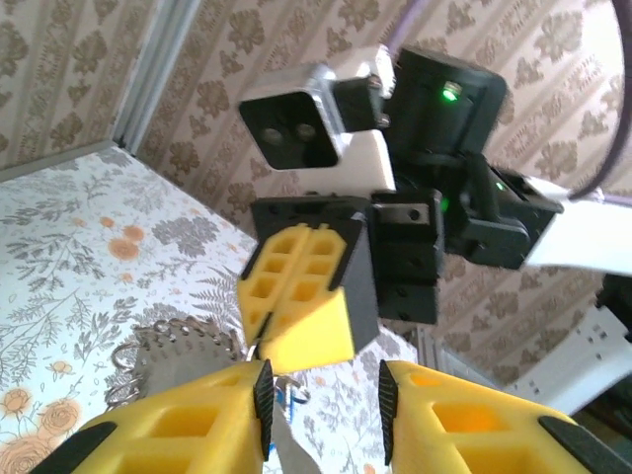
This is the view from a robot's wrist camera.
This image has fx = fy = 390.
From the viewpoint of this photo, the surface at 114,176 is 0.640 m away.
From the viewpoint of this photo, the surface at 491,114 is 0.240 m away.
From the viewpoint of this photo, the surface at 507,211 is 0.261 m away.
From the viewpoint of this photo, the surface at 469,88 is 0.224 m away.
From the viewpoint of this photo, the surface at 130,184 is 0.650 m away.
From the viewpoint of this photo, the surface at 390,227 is 0.195 m away.
